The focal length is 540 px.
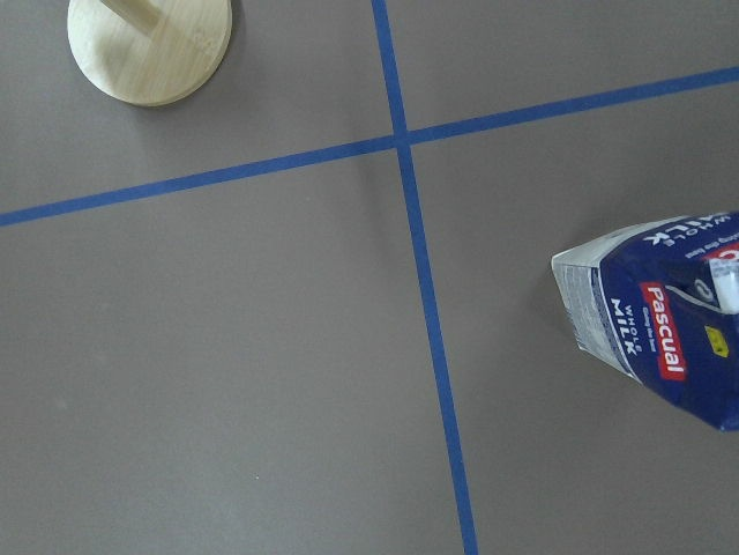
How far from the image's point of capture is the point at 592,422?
38.8 centimetres

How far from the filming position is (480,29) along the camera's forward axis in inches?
15.09

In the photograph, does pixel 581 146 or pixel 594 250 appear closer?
pixel 594 250

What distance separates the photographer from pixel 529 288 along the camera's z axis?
388 mm

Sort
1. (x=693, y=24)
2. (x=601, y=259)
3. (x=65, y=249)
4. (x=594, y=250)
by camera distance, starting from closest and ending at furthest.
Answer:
(x=601, y=259) → (x=594, y=250) → (x=693, y=24) → (x=65, y=249)

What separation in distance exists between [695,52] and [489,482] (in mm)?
338

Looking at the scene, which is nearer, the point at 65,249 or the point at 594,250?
the point at 594,250

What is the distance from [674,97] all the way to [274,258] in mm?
307

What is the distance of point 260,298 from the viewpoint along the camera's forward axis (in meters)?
0.407

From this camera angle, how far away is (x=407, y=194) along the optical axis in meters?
0.394

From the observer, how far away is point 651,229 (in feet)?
0.887

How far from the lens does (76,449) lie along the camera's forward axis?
0.426 meters

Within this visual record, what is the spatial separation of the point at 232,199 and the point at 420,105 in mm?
156

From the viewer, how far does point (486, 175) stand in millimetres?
388

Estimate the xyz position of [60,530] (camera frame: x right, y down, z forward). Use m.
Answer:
(-0.250, 0.201, 0.431)

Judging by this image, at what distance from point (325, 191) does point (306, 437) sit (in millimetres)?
186

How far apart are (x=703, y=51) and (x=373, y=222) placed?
0.258 metres

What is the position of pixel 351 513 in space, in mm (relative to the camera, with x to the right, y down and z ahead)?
(-14, 177, 408)

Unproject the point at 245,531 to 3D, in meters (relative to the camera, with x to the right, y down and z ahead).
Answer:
(-0.097, 0.194, 0.417)

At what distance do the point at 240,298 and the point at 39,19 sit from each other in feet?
0.881

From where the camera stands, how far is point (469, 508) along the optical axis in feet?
1.310

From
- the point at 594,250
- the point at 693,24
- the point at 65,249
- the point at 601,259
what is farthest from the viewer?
the point at 65,249

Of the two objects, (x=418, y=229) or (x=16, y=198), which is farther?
(x=16, y=198)
